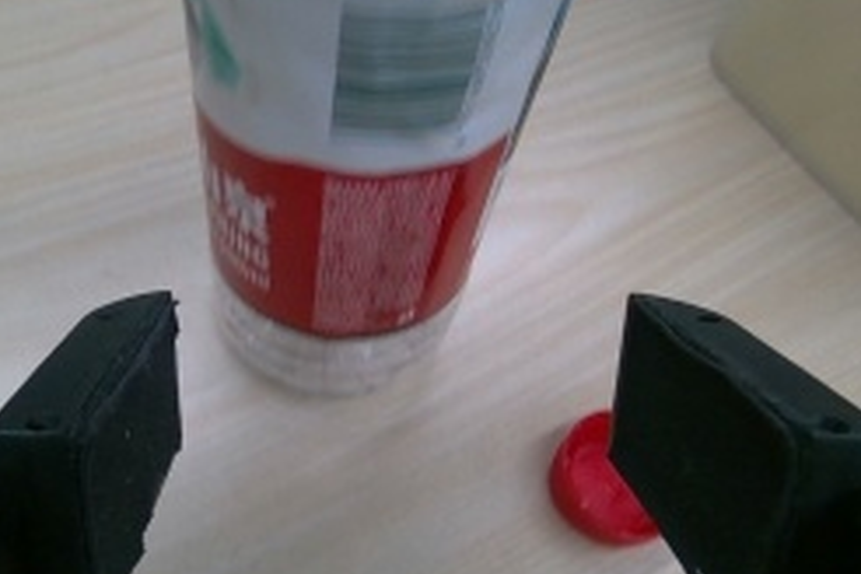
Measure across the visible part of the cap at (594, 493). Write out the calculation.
Physical span ~ 2.9 cm
Opposite edges: (569, 428), (615, 545)
Span in the image = sqrt((615 - 569)**2 + (545 - 428)**2) = 126 px
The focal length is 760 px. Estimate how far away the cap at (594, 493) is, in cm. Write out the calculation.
Distance = focal length * physical span / span in the image = 760 * 2.9 / 126 = 17.5 cm
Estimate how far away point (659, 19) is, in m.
0.302
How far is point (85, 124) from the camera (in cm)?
24.2
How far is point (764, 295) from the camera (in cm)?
23.3
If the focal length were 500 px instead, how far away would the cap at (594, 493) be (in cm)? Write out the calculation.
Distance = focal length * physical span / span in the image = 500 * 2.9 / 126 = 11.5 cm
